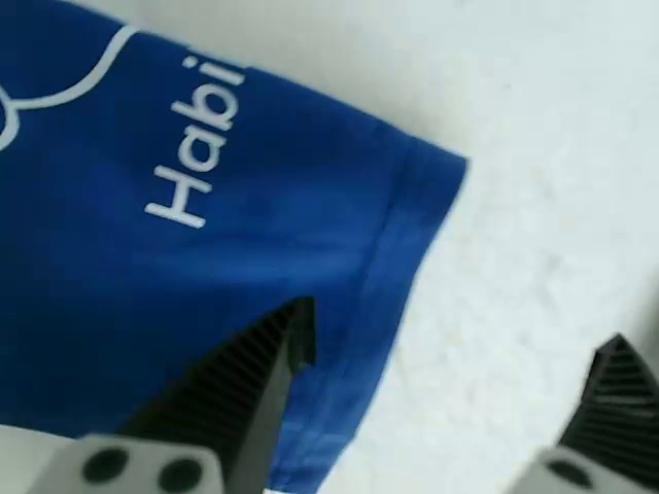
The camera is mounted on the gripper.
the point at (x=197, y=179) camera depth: 0.16 m
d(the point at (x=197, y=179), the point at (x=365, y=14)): 0.08 m
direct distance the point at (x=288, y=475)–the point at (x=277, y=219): 0.11 m
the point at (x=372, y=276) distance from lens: 0.17 m
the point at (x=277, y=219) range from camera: 0.16 m
